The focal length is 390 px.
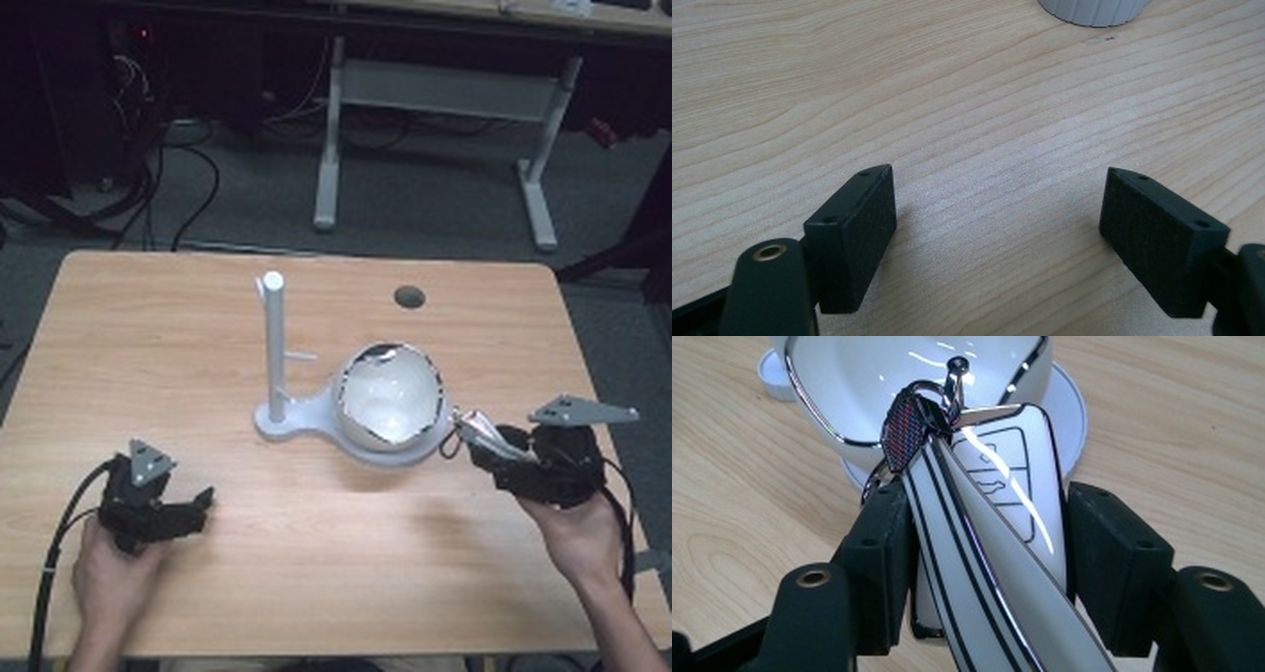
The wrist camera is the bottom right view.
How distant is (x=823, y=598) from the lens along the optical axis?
0.063 metres

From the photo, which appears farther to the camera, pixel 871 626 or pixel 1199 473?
pixel 1199 473

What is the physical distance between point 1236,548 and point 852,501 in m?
0.227

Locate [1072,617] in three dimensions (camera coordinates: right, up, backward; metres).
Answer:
(0.019, -0.021, -0.073)

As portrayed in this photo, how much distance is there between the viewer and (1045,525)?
0.330 feet

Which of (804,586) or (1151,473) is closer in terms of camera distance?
(804,586)

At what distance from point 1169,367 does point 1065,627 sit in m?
0.292

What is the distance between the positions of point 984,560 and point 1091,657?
25 millimetres

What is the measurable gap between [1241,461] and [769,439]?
32.0cm

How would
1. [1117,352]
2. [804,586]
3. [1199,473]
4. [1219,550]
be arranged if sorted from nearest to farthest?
1. [804,586]
2. [1219,550]
3. [1199,473]
4. [1117,352]

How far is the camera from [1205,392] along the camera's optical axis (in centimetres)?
28.2

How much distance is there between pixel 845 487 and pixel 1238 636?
0.232m

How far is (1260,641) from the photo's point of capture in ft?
0.185

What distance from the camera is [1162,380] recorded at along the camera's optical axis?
0.955 ft

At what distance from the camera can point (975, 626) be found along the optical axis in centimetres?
7.2

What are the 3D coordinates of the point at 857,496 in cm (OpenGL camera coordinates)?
(-7.2, 0.5, -24.9)

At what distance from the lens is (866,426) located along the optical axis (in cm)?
24.0

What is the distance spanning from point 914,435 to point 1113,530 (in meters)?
0.053

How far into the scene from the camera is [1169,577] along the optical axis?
7.5cm

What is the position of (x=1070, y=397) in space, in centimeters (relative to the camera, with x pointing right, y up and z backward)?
(7.0, 7.2, -26.7)

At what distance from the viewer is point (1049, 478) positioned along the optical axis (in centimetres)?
10.6

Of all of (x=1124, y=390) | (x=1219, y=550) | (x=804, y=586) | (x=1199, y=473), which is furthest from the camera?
(x=1124, y=390)

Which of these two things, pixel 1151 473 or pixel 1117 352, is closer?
pixel 1151 473
